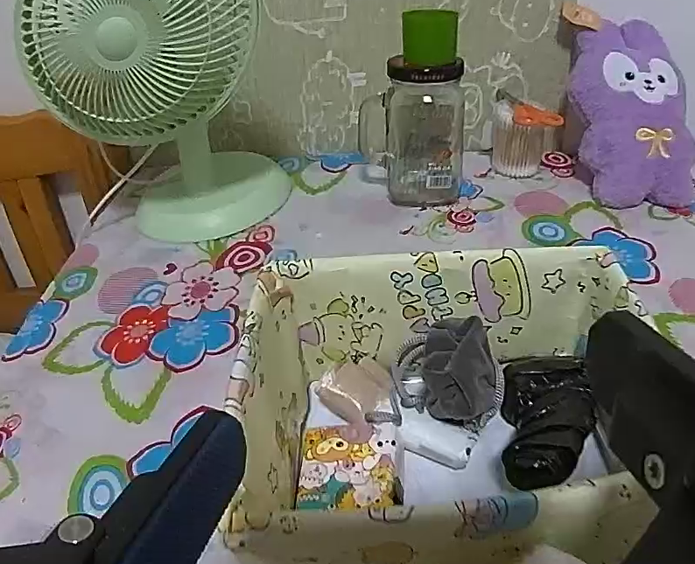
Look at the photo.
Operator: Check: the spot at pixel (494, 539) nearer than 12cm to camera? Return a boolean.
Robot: false
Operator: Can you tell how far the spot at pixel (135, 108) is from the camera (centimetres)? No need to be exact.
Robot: around 40cm
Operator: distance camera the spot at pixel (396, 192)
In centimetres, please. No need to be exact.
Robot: around 52cm
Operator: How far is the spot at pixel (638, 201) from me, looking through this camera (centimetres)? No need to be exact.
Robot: around 49cm
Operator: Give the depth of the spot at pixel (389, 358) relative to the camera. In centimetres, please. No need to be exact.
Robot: around 32cm
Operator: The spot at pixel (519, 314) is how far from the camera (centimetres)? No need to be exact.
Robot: around 30cm
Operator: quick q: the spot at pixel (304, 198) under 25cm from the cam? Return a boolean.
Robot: false
